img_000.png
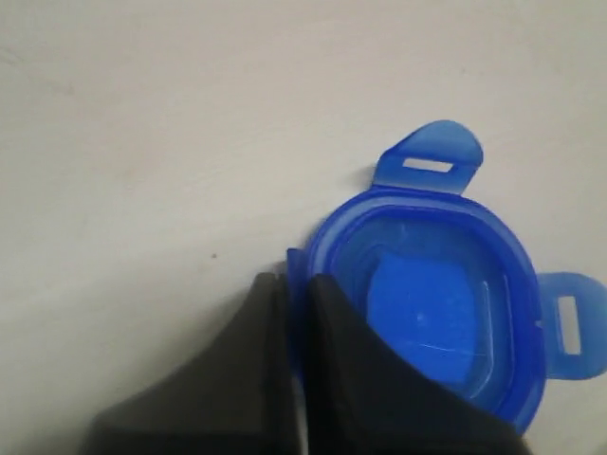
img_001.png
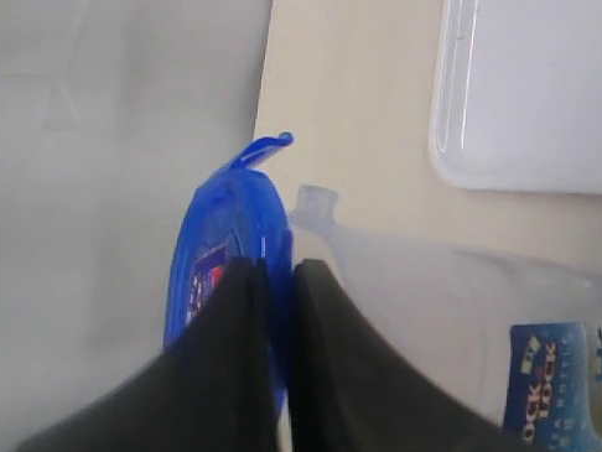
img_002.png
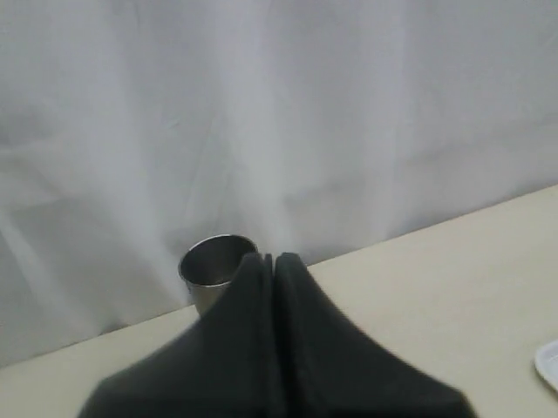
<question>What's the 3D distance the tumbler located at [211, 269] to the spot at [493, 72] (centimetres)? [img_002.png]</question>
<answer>I'd say 47.7 cm.</answer>
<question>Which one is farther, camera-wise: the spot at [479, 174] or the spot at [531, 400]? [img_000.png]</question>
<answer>That's the spot at [479, 174].</answer>
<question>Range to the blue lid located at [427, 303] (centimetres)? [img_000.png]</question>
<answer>About 15.2 cm from the camera.</answer>
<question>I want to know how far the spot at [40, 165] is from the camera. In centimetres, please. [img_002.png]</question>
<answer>Approximately 47.7 cm.</answer>
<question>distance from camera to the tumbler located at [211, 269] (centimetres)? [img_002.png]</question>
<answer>51.5 cm.</answer>
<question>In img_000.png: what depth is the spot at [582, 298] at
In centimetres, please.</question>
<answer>About 16.5 cm from the camera.</answer>
